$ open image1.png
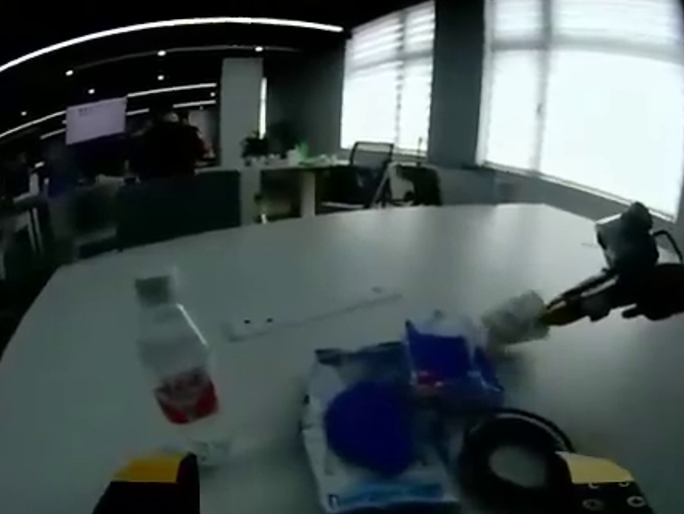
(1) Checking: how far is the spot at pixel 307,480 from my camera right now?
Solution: 24.6 centimeters
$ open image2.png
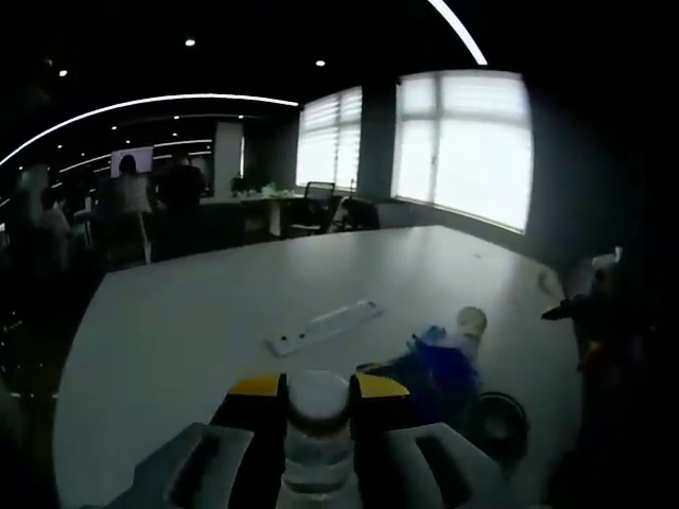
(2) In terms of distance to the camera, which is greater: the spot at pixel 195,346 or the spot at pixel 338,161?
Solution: the spot at pixel 338,161
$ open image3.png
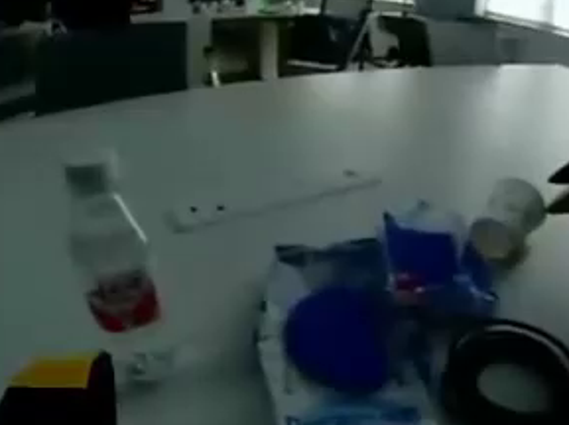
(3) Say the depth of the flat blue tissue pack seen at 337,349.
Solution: 31.3 centimeters
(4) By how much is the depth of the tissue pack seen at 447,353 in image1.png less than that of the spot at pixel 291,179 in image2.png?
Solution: 407.7 centimeters
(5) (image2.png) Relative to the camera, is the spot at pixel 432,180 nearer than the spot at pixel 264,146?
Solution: yes
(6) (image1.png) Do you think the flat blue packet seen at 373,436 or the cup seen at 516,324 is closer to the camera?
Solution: the flat blue packet
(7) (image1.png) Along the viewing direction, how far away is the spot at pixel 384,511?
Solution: 19.7 centimeters
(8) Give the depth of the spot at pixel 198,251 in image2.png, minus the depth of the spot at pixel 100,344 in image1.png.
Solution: 41.6 centimeters
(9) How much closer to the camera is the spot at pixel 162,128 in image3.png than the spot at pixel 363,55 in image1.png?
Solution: 306.2 centimeters
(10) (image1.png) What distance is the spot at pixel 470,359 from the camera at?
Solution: 31.2 centimeters
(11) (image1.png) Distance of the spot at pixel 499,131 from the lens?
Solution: 248.6 centimeters
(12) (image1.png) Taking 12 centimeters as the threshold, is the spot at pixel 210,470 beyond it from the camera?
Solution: yes
